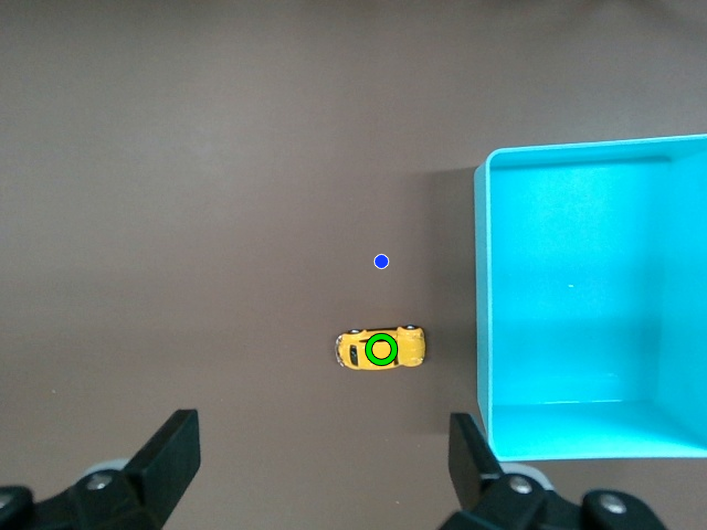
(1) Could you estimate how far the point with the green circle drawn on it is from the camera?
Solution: 50.2 cm
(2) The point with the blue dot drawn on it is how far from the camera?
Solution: 52.1 cm
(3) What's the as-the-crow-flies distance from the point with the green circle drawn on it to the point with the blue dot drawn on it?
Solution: 10.6 cm
